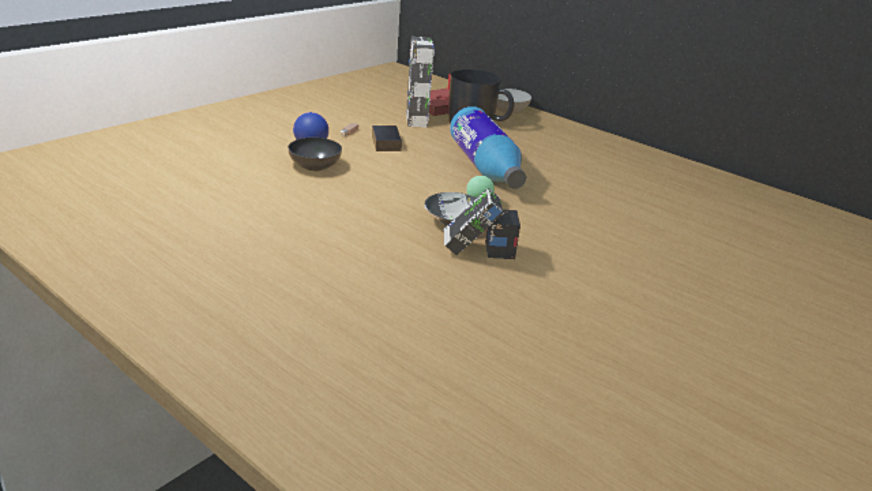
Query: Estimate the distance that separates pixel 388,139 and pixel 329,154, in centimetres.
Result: 11
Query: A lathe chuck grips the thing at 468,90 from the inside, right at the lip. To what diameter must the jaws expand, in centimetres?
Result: 9
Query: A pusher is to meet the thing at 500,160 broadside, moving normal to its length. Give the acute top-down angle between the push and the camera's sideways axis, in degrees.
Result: 19
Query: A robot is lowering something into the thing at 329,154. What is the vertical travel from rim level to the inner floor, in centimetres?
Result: 3
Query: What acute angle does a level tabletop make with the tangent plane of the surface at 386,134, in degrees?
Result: 2
